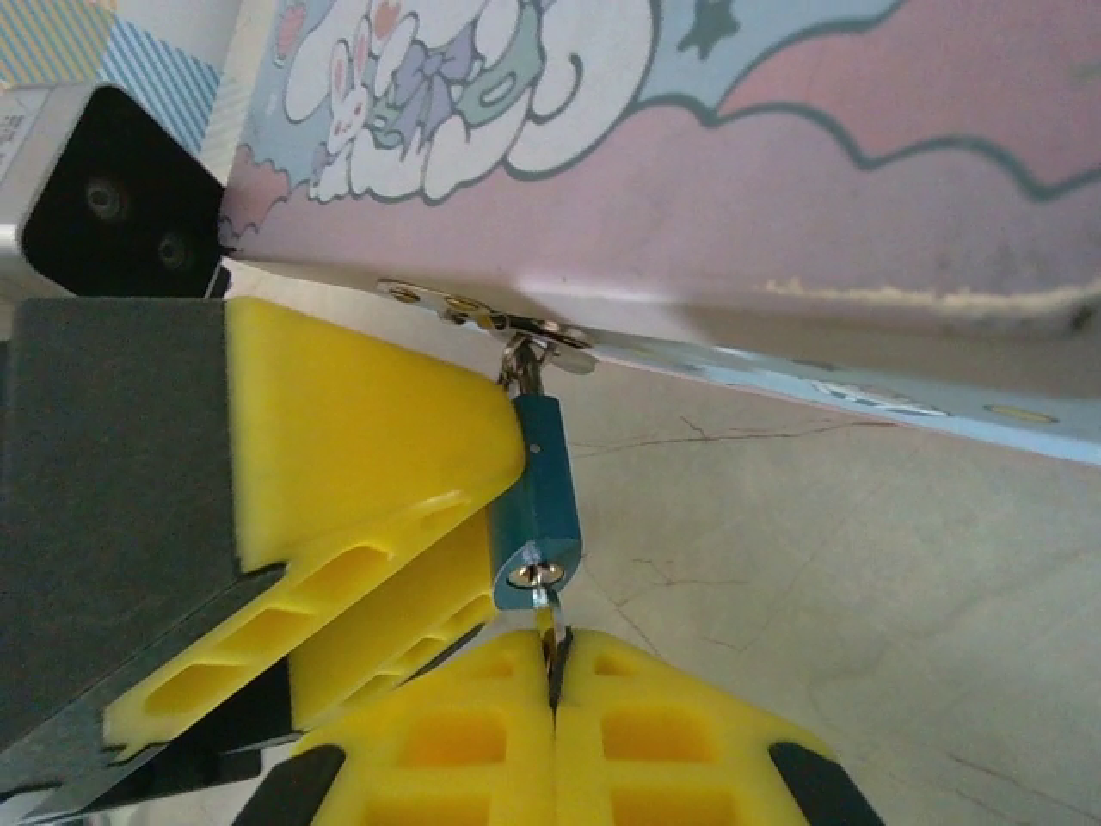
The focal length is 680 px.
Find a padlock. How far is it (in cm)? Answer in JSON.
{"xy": [534, 520], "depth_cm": 8.9}
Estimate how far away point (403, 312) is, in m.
0.237
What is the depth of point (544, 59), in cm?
7.0
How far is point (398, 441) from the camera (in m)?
0.083
